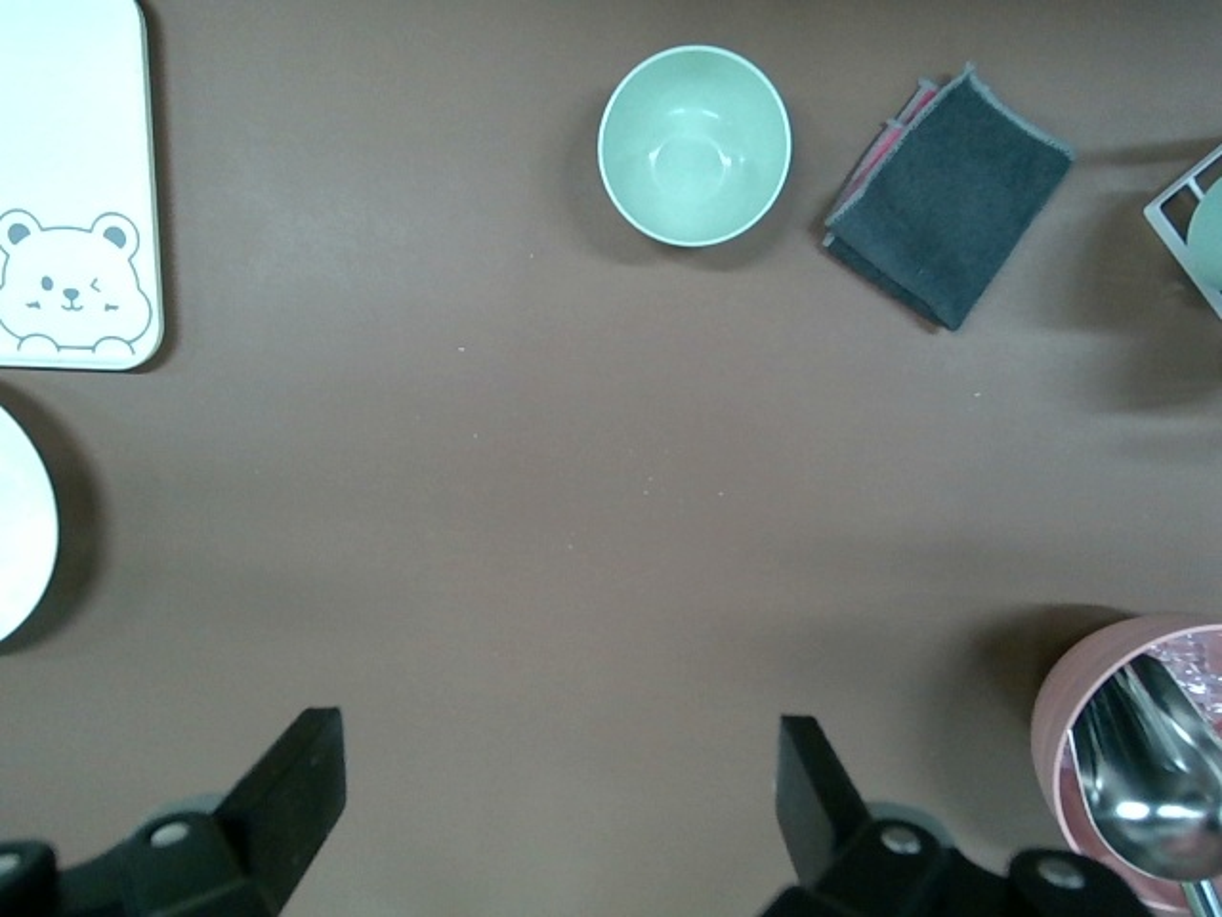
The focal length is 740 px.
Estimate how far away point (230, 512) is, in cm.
55.6
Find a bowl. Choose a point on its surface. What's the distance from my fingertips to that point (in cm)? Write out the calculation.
Where the fingertips would meet: pixel (567, 730), depth ~ 16.4 cm
Bowl: pixel (694, 132), depth ~ 49.1 cm
Ahead = object depth - fingertip depth = 49.1 - 16.4 = 32.7 cm
Right of the fingertips ~ 6.3 cm
Down from the fingertips ~ -27.9 cm
Total distance = sqrt(ahead**2 + right**2 + down**2) = sqrt(32.7**2 + 6.3**2 + (-27.9)**2) = 43.4 cm
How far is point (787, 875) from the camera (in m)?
0.582
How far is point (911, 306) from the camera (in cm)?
51.5
